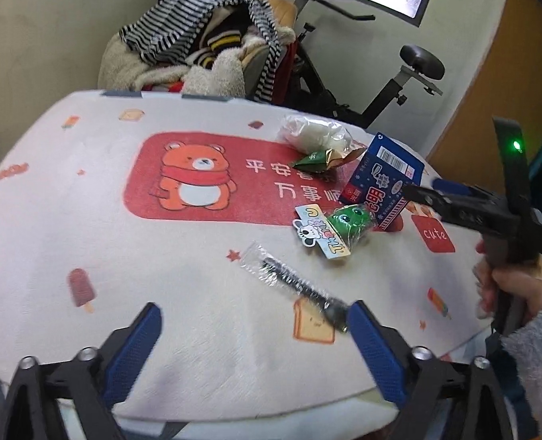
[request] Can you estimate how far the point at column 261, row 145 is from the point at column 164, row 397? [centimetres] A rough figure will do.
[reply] approximately 35 centimetres
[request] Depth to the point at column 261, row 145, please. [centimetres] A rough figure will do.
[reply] approximately 37 centimetres
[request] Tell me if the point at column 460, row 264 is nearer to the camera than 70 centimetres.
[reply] yes
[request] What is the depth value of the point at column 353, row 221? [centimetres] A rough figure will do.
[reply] approximately 26 centimetres
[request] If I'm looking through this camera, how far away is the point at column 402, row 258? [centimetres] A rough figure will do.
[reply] approximately 28 centimetres
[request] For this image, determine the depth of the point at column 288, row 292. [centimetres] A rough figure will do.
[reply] approximately 21 centimetres
